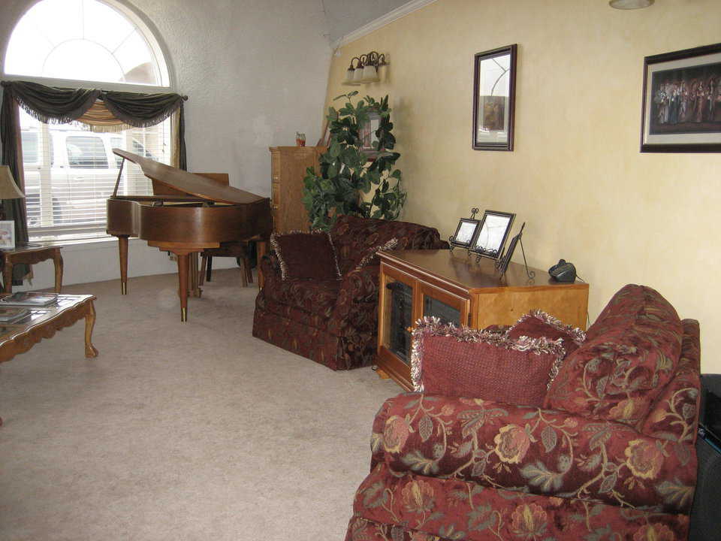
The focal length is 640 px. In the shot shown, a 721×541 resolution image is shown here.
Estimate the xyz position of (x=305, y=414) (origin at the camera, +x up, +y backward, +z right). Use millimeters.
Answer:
(-775, -3471, -298)

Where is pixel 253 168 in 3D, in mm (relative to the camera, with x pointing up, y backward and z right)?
(1190, -7527, -1251)

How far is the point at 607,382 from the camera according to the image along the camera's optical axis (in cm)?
166

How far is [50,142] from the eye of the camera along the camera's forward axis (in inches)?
251

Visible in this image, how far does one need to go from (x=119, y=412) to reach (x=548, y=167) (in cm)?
276

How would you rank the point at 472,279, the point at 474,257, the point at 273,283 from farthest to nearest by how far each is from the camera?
the point at 273,283, the point at 474,257, the point at 472,279

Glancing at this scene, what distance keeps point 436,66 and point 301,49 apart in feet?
9.68

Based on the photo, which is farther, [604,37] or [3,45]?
[3,45]

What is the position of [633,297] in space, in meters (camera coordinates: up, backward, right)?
(-0.10, -2.25, 0.95)

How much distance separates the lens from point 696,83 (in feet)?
8.89

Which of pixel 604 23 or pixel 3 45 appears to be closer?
pixel 604 23

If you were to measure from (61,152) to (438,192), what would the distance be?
155 inches

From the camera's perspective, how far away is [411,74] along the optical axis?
541cm

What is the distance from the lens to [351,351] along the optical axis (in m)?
4.19

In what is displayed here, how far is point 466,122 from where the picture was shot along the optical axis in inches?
181

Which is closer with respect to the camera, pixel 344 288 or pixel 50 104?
pixel 344 288

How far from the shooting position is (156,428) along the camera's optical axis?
10.7 feet

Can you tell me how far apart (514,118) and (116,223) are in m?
3.58

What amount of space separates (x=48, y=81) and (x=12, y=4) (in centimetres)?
71

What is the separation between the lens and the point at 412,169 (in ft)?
17.8

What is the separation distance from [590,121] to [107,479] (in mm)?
2905

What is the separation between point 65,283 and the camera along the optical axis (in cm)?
654

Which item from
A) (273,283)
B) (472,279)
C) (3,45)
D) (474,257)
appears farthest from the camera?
(3,45)
